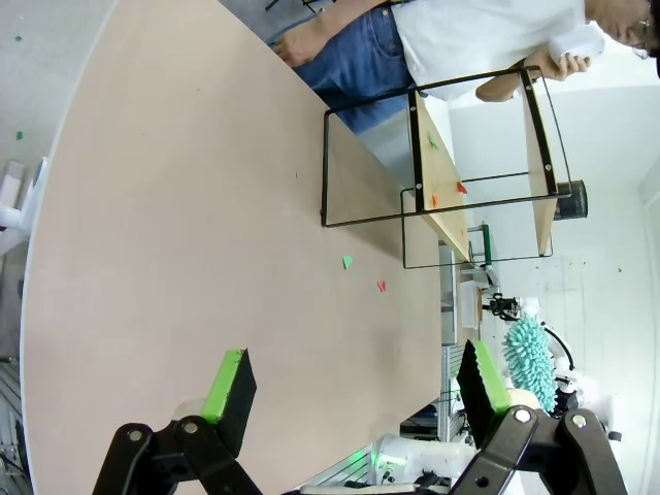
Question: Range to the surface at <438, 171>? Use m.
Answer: 0.588 m

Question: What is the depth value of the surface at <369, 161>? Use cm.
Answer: 77.2 cm

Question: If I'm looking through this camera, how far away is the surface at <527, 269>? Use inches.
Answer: 123.9 in

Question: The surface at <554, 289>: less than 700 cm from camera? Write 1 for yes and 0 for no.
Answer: 1

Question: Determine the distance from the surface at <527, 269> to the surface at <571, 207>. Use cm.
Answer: 286.0 cm

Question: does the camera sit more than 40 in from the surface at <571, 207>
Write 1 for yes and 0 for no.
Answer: 0

